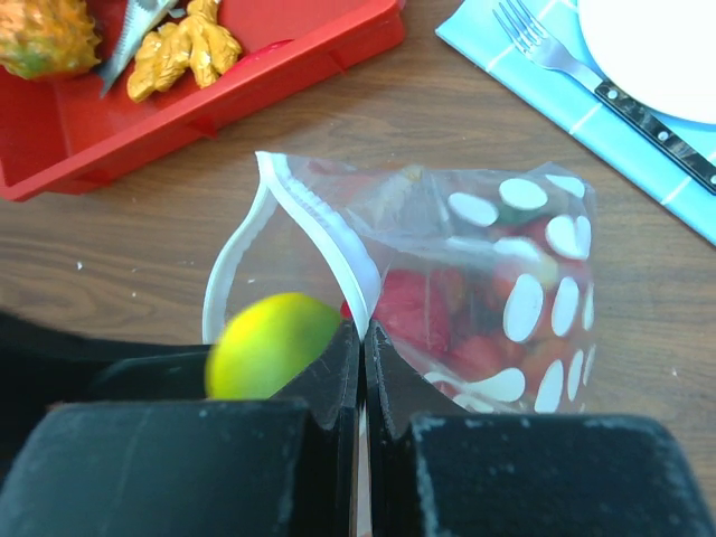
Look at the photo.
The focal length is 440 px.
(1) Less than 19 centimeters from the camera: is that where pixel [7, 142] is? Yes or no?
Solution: no
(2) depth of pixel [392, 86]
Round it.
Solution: 39 centimeters
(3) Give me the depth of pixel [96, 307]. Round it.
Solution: 50 centimeters
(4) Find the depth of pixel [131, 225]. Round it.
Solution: 48 centimeters
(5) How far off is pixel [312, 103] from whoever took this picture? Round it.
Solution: 41 centimeters
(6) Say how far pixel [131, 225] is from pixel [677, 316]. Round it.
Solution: 52 centimeters
